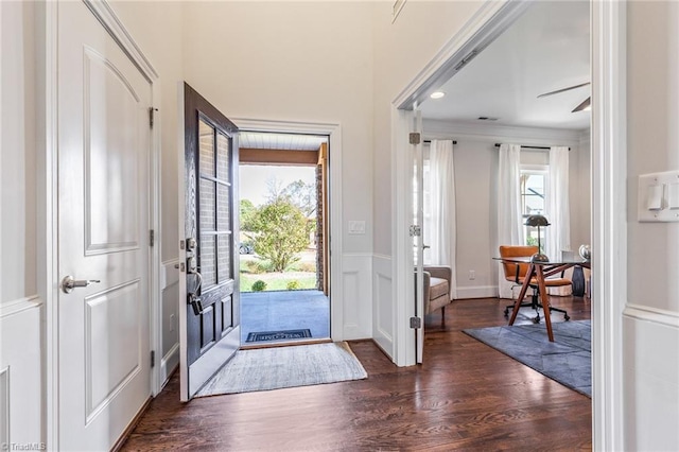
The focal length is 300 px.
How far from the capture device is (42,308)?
109 cm

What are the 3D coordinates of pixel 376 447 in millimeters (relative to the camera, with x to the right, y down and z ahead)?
(185, 1116, 1528)

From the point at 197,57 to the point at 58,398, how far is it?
2753 mm

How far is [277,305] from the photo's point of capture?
4.73 m

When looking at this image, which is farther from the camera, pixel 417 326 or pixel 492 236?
pixel 492 236

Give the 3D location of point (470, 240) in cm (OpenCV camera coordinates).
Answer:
(210, 23, 485)

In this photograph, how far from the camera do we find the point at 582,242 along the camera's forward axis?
203 inches

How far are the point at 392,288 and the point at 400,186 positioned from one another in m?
0.84

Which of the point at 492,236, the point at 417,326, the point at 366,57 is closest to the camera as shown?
the point at 417,326

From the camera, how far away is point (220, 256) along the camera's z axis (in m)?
2.45

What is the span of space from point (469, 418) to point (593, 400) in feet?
3.45

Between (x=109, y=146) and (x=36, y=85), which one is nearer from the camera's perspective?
(x=36, y=85)

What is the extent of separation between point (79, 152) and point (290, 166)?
4.62 meters

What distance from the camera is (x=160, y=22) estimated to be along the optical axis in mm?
2240

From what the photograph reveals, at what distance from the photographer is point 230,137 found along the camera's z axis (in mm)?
2678

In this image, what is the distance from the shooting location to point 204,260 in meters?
2.19

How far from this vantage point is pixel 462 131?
4793 millimetres

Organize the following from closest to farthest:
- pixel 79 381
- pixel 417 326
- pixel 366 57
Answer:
pixel 79 381, pixel 417 326, pixel 366 57

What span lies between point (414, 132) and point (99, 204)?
7.10 ft

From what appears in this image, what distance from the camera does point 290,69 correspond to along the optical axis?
9.69 ft

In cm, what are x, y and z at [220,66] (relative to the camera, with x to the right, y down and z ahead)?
(-111, -149, 283)

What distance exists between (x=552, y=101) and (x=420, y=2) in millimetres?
2819

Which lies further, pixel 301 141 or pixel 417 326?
pixel 301 141
